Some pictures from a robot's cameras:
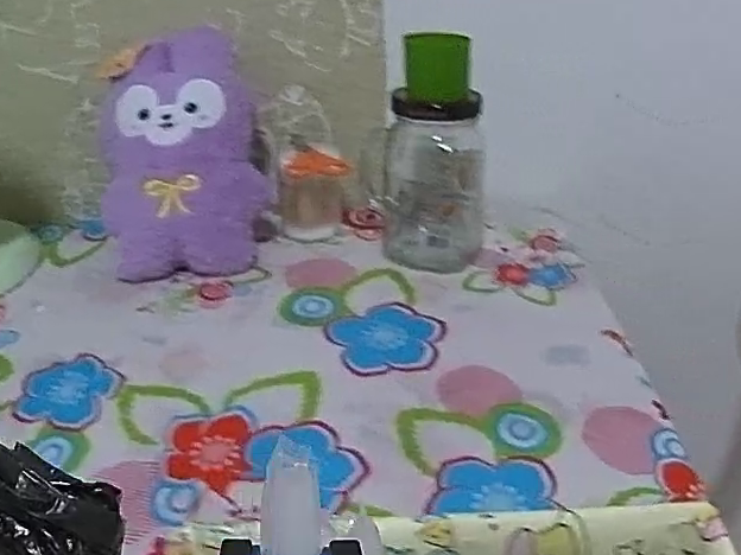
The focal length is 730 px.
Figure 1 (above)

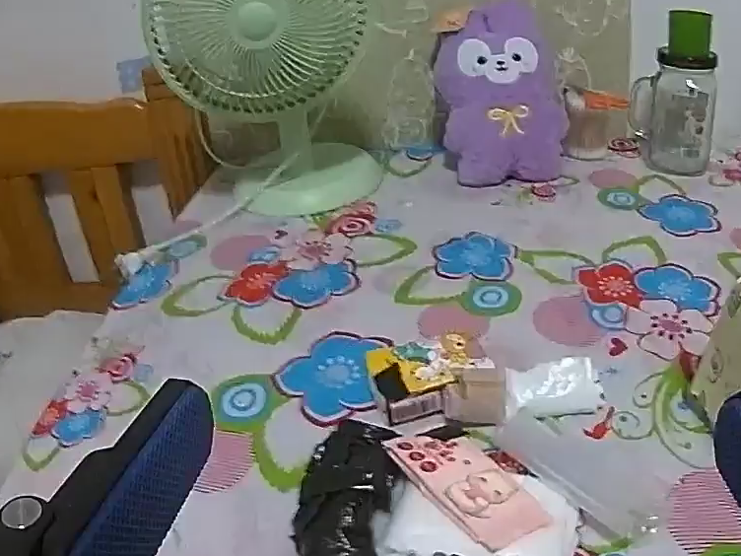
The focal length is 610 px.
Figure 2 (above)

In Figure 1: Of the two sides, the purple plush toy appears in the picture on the left.
